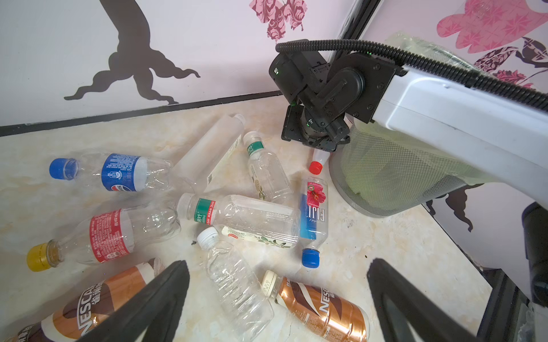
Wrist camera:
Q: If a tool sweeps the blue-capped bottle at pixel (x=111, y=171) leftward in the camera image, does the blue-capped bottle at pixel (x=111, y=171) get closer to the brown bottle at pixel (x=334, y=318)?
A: no
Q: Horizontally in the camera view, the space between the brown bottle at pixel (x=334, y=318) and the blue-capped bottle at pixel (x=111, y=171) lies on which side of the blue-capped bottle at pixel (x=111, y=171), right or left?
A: right
